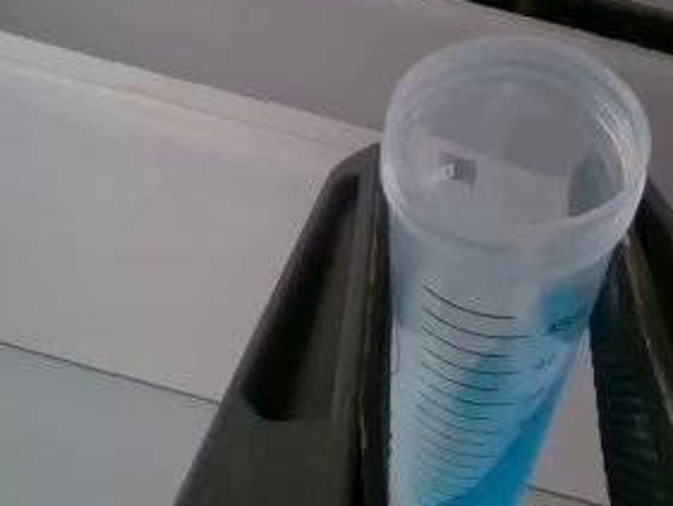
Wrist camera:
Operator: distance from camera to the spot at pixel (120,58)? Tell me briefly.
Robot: Around 43.7 in.
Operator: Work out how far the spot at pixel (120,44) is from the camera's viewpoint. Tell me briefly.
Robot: 43.3 in, roughly.
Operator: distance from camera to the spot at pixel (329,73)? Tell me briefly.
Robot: Depth: 41.4 in.
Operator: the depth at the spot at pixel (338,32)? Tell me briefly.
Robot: The depth is 40.2 in.
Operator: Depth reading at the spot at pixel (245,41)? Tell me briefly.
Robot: Looks like 41.5 in.
